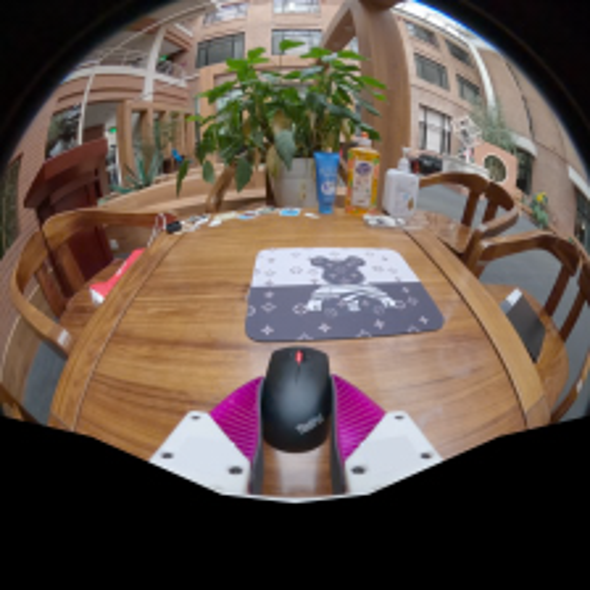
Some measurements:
**Question:** Tell me if the point at (175, 127) is beyond 3 metres from the camera.
**Answer:** Yes.

**Question:** Check if the point at (225, 341) is closer to camera than the point at (259, 404).
**Answer:** No.

**Question:** Looking at this photo, is the point at (391, 201) farther from the camera than the point at (401, 451)?
**Answer:** Yes.

**Question:** please estimate depth for the point at (214, 388)
**Answer:** 0.197 metres.

**Question:** What's the camera depth reading for the point at (470, 335)?
**Answer:** 0.236 metres.

**Question:** The point at (391, 201) to the point at (225, 341), how far?
**Answer:** 0.532 metres.

